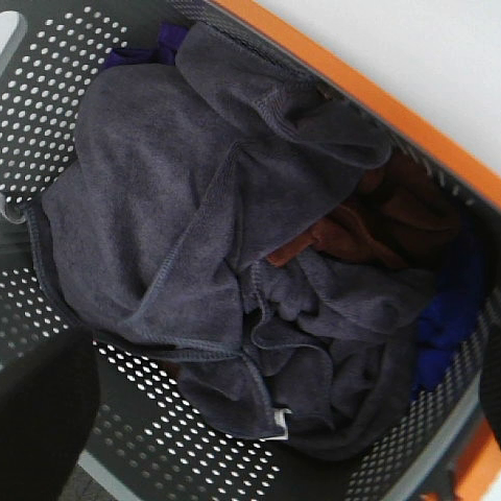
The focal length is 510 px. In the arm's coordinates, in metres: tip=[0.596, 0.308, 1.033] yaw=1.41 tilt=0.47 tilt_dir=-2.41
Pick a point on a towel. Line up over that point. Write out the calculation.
Towel: pixel (166, 199)
Where the gripper would land: (412, 254)
Offset right in the image ~ -0.166 m
Offset up in the image ~ 0.032 m
Image right, in the arm's axes = (cos(yaw), sin(yaw)) = (cos(1.41), sin(1.41)) = (0.160, 0.987)
Image up, in the arm's axes = (-sin(yaw), cos(yaw)) = (-0.987, 0.160)
Move = offset right * image right + offset up * image up = -0.166 * (0.160, 0.987) + 0.032 * (-0.987, 0.160) = (-0.058, -0.159) m
Goal = tip + move = (0.596, 0.308) + (-0.058, -0.159) = (0.538, 0.149) m
Length of the move = sqrt((-0.058)**2 + (-0.159)**2) = 0.169 m
Lined up already (within 0.02 m)? 0.169 >= 0.02, so no
